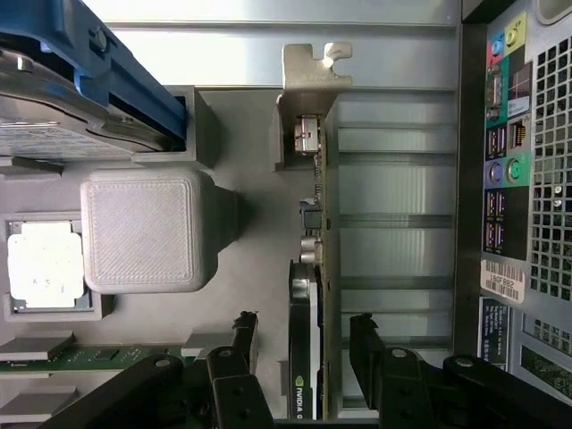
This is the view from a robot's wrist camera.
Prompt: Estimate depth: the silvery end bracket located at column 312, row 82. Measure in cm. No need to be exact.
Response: Roughly 10 centimeters

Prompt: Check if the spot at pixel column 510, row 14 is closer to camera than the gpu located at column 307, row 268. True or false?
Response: False

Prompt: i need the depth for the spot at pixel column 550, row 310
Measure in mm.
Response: Roughly 156 millimeters

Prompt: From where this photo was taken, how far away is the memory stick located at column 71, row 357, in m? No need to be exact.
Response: Roughly 0.20 meters

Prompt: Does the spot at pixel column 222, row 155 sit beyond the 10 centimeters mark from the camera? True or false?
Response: True

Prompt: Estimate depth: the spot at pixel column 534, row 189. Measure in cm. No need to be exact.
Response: Roughly 17 centimeters

